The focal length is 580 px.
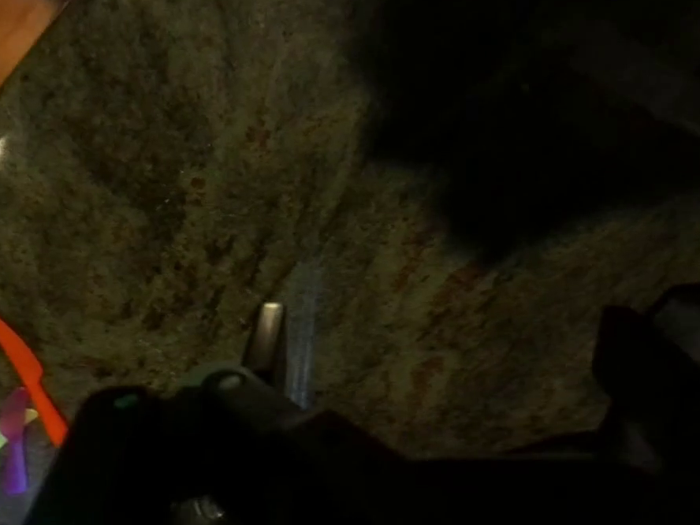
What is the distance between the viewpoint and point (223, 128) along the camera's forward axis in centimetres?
37.4

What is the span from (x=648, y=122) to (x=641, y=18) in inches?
2.55

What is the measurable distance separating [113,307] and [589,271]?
371 millimetres

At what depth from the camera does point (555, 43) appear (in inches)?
13.41

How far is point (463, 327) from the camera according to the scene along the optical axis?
0.47 m

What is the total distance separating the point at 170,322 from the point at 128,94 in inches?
7.48

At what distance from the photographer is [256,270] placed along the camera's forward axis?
439 mm

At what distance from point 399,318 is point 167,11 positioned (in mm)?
273

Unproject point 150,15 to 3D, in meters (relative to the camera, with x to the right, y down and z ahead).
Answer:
(-0.116, -0.144, 0.336)

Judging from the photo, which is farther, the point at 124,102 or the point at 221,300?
the point at 221,300

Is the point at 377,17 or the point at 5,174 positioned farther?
the point at 5,174

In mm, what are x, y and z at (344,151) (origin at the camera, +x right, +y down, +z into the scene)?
(-4, -73, 381)

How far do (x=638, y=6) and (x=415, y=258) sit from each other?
20.5 cm

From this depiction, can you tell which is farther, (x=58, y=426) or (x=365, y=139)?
(x=58, y=426)

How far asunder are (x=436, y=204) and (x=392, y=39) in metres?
0.12

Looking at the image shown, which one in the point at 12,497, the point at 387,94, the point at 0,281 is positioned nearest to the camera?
the point at 387,94

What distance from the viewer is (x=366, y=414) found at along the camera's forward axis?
0.53 m

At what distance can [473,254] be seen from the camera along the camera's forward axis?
42.6cm

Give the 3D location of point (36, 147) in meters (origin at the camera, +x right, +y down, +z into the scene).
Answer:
(-0.212, -0.078, 0.385)

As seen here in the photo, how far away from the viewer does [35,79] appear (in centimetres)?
35.9

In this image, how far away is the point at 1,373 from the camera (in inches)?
20.12

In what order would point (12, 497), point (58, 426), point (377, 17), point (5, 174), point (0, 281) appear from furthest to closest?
point (12, 497) → point (58, 426) → point (0, 281) → point (5, 174) → point (377, 17)

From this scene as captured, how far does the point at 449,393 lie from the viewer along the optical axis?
20.14 inches
